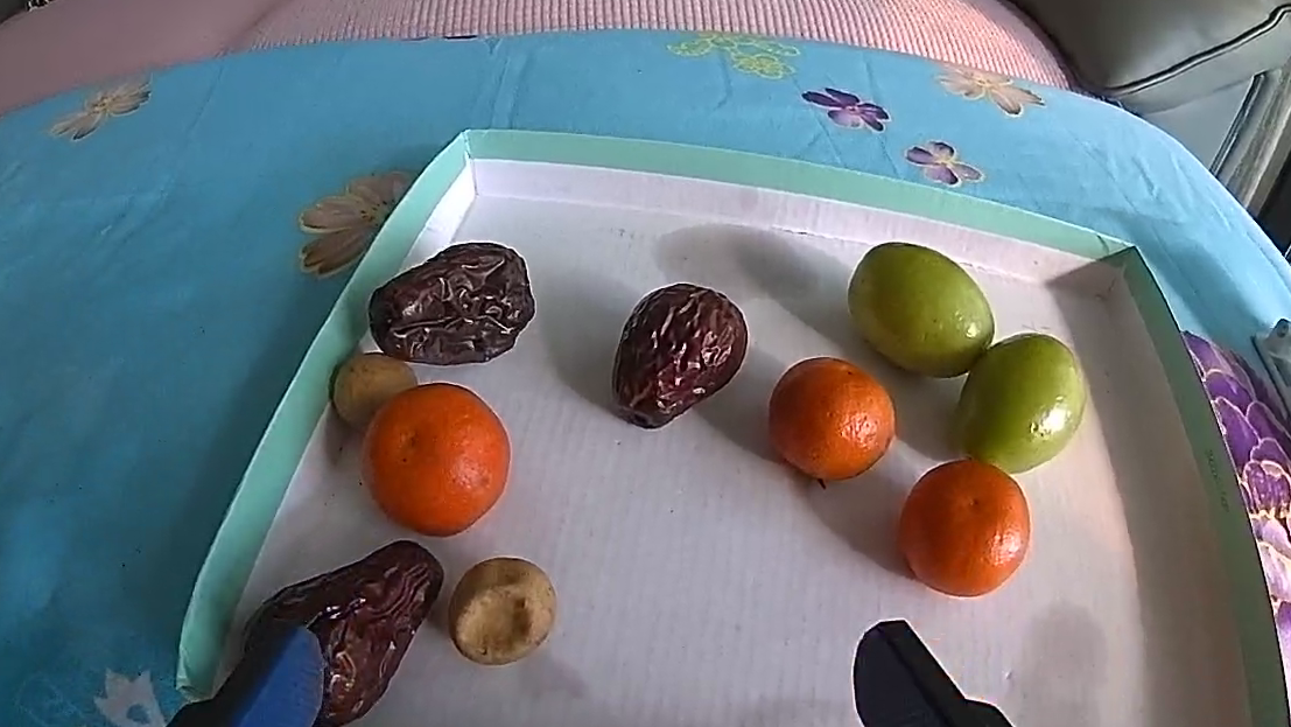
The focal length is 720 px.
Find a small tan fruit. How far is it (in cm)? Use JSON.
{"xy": [374, 386], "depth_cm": 19.6}
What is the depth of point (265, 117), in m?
0.354
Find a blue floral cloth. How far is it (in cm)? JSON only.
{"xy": [62, 282], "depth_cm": 27.4}
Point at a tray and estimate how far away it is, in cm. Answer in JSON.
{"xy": [308, 390], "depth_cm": 19.5}
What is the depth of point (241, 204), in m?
0.302
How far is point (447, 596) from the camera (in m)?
0.181
